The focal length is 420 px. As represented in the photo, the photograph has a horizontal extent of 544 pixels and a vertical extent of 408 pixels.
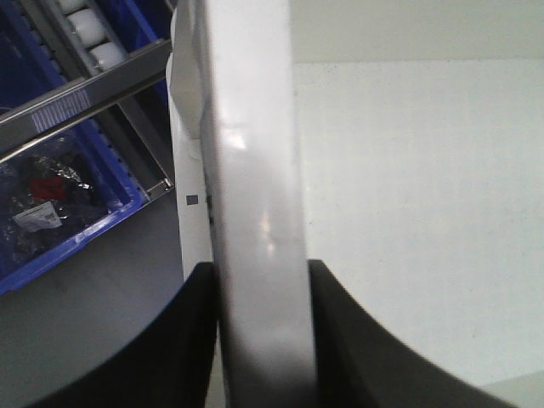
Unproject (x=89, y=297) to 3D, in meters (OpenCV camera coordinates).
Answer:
(-0.436, 0.281, 1.065)

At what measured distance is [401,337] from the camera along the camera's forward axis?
307 mm

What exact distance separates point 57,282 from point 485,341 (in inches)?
39.99

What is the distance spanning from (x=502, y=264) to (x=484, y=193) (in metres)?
0.058

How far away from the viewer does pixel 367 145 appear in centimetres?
31.0

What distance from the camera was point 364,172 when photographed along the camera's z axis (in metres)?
0.309

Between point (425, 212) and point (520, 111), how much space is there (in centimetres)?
12.3

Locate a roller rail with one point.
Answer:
(83, 53)

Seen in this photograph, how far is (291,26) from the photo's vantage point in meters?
0.239

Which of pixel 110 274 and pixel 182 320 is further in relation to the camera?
pixel 110 274

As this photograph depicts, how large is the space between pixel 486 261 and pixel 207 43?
1.058ft

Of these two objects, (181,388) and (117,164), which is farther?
(117,164)

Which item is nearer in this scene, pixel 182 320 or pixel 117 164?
pixel 182 320

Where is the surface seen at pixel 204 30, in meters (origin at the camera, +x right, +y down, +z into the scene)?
(-0.012, -0.032, 0.085)

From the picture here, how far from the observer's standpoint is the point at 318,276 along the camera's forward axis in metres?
0.104

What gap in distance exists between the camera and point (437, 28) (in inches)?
10.49

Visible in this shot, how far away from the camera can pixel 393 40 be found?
27.3 centimetres

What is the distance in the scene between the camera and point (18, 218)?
834 millimetres
